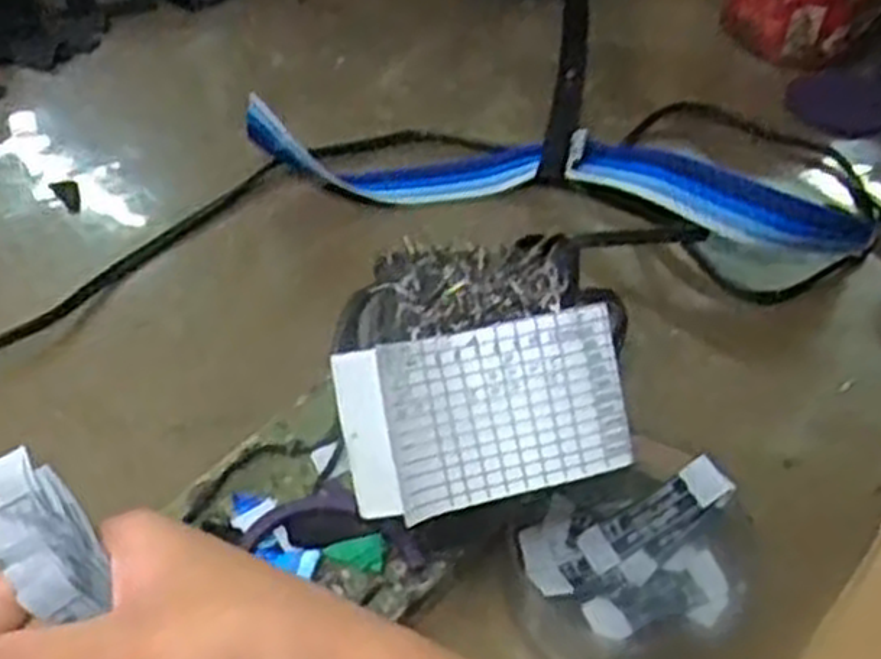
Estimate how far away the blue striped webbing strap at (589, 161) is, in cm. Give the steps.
Opposite edges: (268, 153), (873, 222)
Actual size ≈ 33.9 cm
Apparent size = sqrt((873 - 268)^2 + (222 - 153)^2) = 609 px
Focal length ≈ 1090 px
Depth = focal length * actual size / apparent size = 1090 * 33.9 / 609 = 60.7 cm
